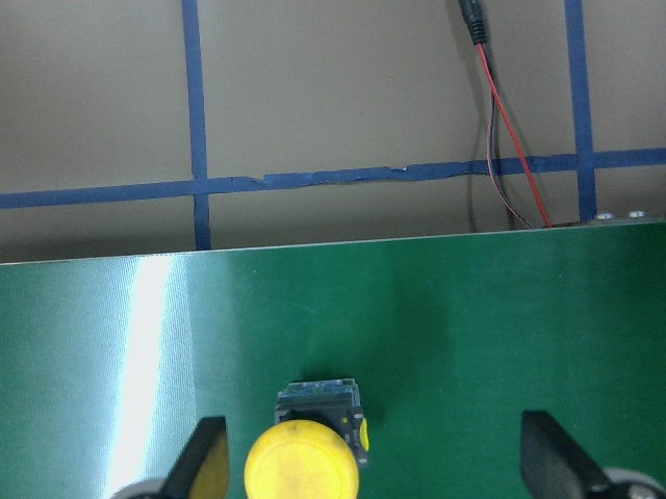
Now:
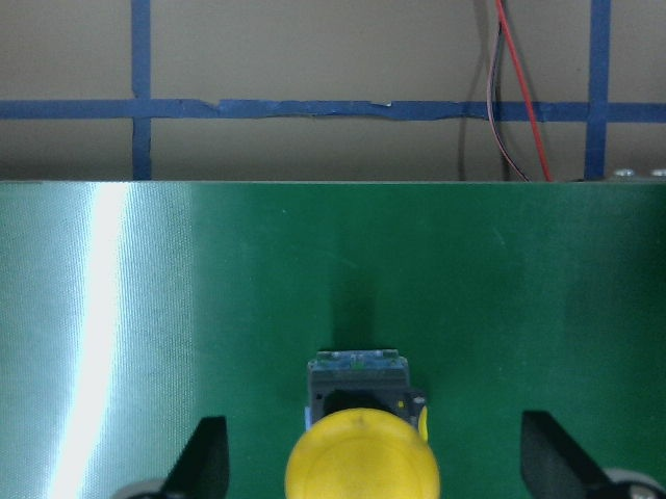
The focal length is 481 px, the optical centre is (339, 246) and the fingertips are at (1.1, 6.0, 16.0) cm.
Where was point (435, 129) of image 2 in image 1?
[446, 186]
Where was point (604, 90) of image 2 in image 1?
[589, 142]
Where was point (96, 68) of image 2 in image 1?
[162, 157]
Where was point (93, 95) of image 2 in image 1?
[160, 178]
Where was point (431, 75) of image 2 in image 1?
[438, 141]
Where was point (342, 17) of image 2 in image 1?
[360, 100]
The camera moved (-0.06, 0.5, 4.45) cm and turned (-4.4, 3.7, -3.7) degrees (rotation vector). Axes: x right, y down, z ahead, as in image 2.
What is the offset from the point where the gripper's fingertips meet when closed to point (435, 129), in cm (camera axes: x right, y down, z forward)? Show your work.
Match in image 1: (446, 186)
Lens distortion: small
With the camera's turn undone = (446, 186) rotated by (4.4, -3.7, 3.7) degrees = (420, 155)
Parallax in y = 155 - 129 = 26 px
Pixels from centre = 155 - 246 = -91 px
Depth = (focal length × move down - pixels from centre × move ahead) / parallax = (481 × 0.5 - (-91) × 4.45) / 26 = (240.5 - (-404.95)) / 26 = 645.45 / 26 = 24.8 cm
Right of the camera = (x - centre x) × depth / focal length = (435 - 339) × 24.8 / 481 = 4.9 cm
Down from the camera = (y - centre y) × depth / focal length = (129 - 246) × 24.8 / 481 = -6.0 cm
From the fingertips = (right, down, depth) - fingertips = (4.9, -6.0, 24.8) - (1.1, 6.0, 16.0) = (3.8, -12.0, 8.8) cm
If I closed now, would that point be between the fingertips? no
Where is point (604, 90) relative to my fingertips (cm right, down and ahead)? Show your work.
Match in image 1: (589, 142)
Lens distortion: small
With the camera's turn undone = (589, 142) rotated by (4.4, -3.7, 3.7) degrees = (562, 122)
Parallax in x = 562 - 604 = -42 px
Pixels from centre = 562 - 339 = 223 px
Depth = (focal length × move right - pixels from centre × move ahead) / parallax = (481 × (-0.06) - 223 × 4.45) / (-42) = (-28.86 - 992.35) / (-42) = -1021.21 / (-42) = 24.3 cm
Right of the camera = (x - centre x) × depth / focal length = (604 - 339) × 24.3 / 481 = 13.4 cm
Down from the camera = (y - centre y) × depth / focal length = (90 - 246) × 24.3 / 481 = -7.9 cm
From the fingertips = (right, down, depth) - fingertips = (13.4, -7.9, 24.3) - (1.1, 6.0, 16.0) = (12.3, -13.9, 8.3) cm
If I closed now, would that point be between the fingertips? no
